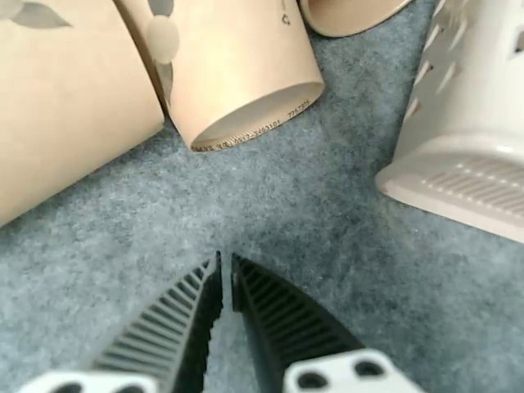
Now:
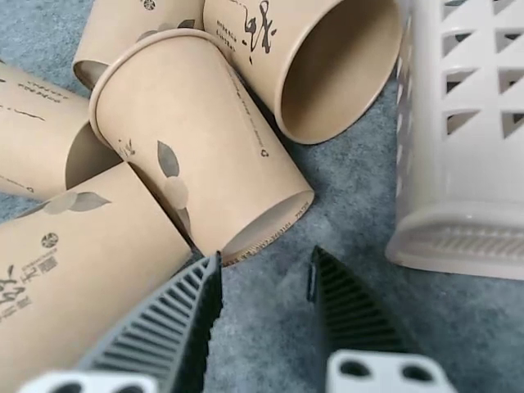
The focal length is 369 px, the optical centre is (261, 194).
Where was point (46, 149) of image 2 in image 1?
out of view
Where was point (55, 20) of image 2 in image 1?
out of view
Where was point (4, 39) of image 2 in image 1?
out of view
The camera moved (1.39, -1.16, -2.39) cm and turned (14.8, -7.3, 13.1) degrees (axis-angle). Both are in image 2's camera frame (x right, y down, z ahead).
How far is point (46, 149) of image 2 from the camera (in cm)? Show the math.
Same point in image 1: out of view, so can't triangulate
Depth by eye ≈ 15.6 cm
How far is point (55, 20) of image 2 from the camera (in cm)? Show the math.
Same point in image 1: out of view, so can't triangulate
Depth by eye ≈ 26.7 cm
